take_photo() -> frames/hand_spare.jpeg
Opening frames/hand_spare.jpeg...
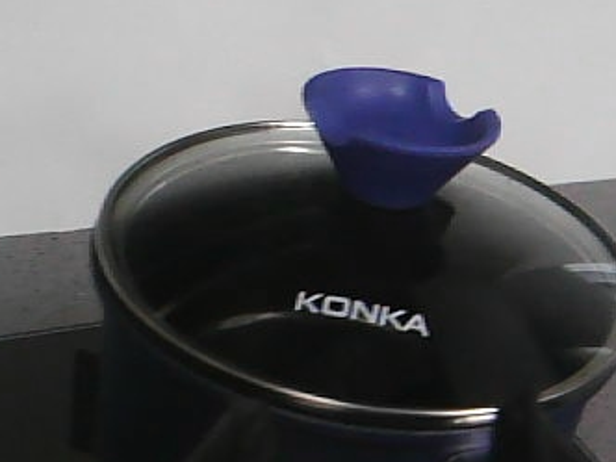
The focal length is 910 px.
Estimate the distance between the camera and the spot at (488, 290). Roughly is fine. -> 27 cm.
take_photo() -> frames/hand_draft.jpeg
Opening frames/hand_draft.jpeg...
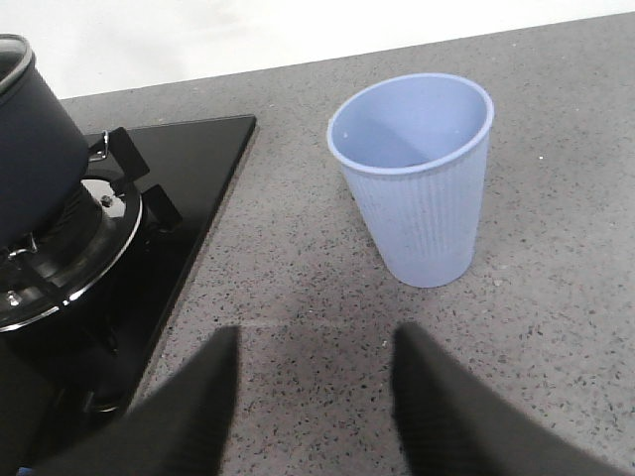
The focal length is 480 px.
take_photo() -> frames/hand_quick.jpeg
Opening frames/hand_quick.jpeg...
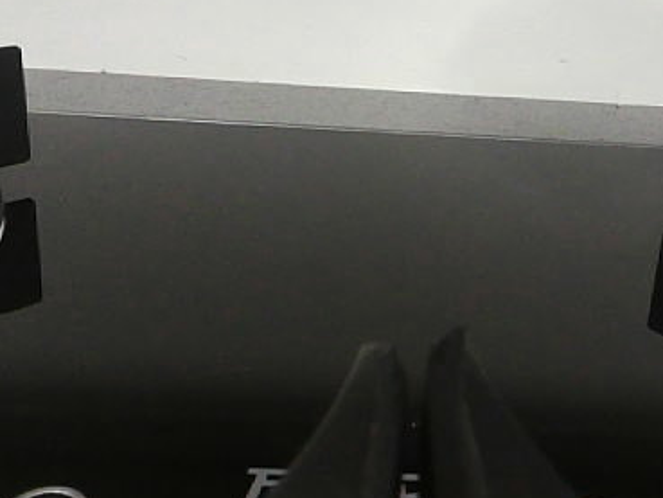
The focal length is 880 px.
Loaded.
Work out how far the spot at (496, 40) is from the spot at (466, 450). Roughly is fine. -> 49 cm.
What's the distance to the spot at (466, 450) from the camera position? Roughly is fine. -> 8 cm.
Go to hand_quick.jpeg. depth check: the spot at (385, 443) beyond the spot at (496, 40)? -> No.
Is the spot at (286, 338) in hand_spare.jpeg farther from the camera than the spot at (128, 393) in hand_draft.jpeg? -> No.
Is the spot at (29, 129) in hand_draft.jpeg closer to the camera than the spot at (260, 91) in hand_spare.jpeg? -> Yes.
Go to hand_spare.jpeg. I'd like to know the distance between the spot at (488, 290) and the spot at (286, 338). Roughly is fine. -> 7 cm.
